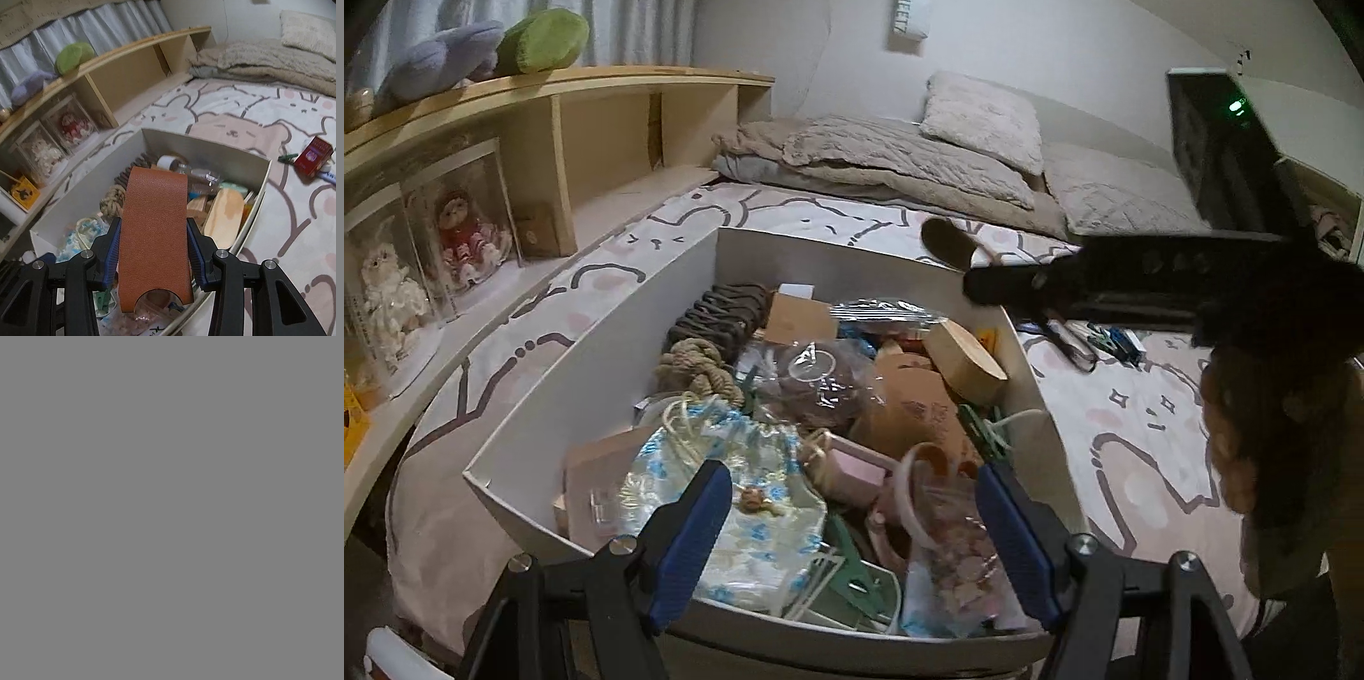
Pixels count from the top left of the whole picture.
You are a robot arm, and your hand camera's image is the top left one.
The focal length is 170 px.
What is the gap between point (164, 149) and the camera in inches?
13.49

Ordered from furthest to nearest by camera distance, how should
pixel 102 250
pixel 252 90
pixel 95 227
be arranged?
pixel 252 90
pixel 95 227
pixel 102 250

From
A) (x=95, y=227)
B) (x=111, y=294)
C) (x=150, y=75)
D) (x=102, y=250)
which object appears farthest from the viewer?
(x=150, y=75)

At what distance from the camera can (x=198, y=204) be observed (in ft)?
0.771

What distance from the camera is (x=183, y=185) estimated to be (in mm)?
126

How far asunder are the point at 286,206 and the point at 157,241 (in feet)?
0.872

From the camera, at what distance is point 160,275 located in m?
0.087

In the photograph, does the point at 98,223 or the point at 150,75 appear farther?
the point at 150,75

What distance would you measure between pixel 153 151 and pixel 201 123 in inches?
8.99

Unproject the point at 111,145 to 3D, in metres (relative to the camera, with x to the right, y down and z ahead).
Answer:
(-0.189, -0.078, 0.544)

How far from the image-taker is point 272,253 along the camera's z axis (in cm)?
19.7

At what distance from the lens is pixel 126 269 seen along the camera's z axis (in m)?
0.087

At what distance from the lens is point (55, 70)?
0.404m

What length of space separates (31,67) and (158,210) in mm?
903

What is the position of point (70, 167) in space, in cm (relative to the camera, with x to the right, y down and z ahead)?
(-34.5, -0.7, 53.3)

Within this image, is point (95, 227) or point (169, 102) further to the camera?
point (169, 102)

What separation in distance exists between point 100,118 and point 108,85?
0.990 ft

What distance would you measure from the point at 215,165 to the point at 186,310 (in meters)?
0.220

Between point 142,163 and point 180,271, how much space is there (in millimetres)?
259

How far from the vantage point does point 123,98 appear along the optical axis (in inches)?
33.99

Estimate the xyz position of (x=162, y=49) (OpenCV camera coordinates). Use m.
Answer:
(-0.019, -0.805, 0.939)

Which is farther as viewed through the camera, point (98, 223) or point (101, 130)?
point (101, 130)

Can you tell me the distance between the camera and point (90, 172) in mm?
286
